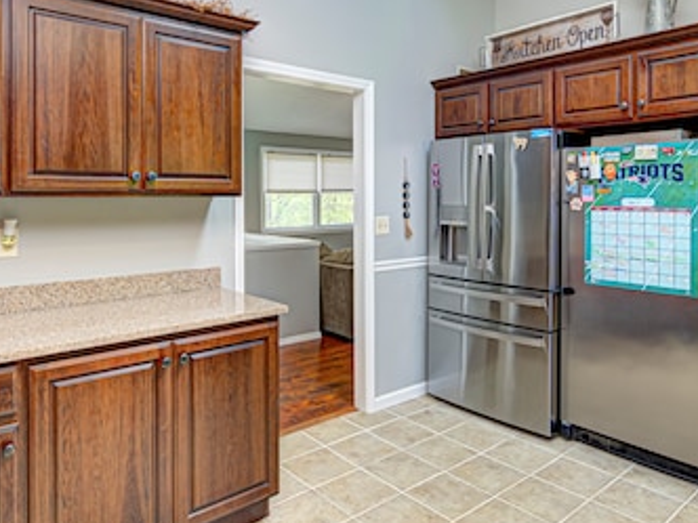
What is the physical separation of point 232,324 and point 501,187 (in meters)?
1.76

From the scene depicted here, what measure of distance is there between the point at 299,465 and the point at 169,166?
164 centimetres

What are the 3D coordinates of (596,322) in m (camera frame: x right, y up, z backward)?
(1.30, -0.30, -3.02)

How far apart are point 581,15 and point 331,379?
9.76 ft

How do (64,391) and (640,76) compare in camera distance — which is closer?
(64,391)

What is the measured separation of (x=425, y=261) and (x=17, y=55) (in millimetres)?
2621

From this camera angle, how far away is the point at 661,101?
273 centimetres

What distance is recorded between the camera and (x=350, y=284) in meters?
5.18

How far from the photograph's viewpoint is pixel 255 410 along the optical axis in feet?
7.87

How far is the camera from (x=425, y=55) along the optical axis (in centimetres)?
372

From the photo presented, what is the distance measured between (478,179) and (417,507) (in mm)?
1777

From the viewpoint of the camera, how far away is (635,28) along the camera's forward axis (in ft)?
10.8

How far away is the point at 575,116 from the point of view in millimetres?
3085

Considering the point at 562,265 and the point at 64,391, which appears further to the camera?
the point at 562,265

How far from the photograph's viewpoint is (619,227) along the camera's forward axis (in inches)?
112

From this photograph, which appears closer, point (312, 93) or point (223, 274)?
point (223, 274)

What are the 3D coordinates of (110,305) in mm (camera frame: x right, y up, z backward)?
(-997, -168, -2472)

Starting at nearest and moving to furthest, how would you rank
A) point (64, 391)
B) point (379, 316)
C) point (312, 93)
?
point (64, 391) < point (379, 316) < point (312, 93)

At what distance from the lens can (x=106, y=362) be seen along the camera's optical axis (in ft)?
6.50

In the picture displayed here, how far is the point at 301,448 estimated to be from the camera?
10.6 ft

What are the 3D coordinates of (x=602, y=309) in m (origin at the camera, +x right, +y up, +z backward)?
(1.32, -0.23, -2.98)

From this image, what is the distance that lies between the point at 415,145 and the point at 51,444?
8.75 ft

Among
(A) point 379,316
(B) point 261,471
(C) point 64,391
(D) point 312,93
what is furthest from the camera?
(D) point 312,93
